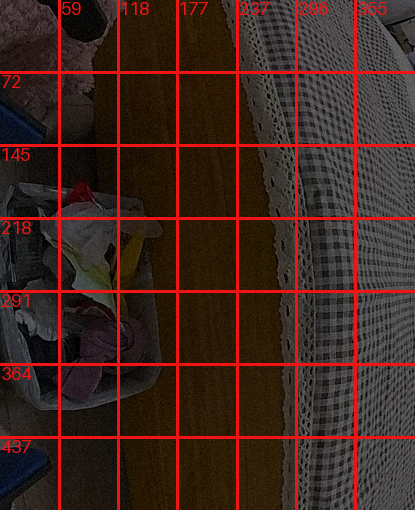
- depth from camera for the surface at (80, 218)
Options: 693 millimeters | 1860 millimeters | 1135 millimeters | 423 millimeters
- 423 millimeters
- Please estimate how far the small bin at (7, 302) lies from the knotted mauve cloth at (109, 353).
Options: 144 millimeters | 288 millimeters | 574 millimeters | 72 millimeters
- 144 millimeters
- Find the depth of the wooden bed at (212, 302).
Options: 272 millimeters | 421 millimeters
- 421 millimeters
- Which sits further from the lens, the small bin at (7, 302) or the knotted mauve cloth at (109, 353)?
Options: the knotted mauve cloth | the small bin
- the knotted mauve cloth
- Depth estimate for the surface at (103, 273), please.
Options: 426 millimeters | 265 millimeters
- 426 millimeters
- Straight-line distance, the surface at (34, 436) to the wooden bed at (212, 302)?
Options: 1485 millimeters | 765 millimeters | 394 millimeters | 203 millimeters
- 394 millimeters
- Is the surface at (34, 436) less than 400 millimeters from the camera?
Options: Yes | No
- No
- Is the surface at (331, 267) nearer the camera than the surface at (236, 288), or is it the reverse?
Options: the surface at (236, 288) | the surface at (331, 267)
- the surface at (331, 267)
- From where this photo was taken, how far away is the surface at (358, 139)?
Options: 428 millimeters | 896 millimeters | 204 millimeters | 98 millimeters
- 428 millimeters
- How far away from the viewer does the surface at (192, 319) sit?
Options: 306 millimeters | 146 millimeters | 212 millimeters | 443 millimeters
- 443 millimeters
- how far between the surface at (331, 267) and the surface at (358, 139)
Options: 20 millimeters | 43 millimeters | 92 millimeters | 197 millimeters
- 197 millimeters
